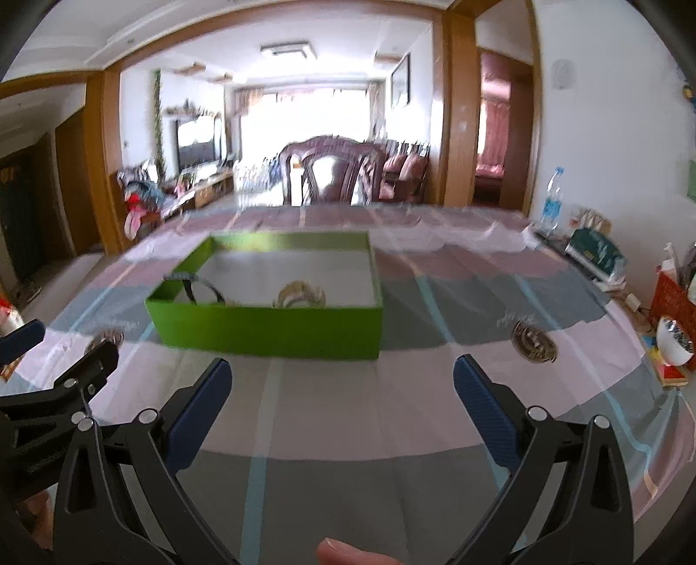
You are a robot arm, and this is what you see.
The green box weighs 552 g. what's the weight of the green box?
The green box weighs 552 g.
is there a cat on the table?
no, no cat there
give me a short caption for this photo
A gripper faces a cloth-covered table with an open green box on it, with a bright living room behind.
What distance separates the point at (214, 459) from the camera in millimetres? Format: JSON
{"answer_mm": 177}
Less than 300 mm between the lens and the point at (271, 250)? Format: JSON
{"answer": false}
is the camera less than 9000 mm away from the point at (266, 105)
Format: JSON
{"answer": true}
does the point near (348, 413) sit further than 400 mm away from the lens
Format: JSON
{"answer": false}
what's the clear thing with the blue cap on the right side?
a plastic bottle
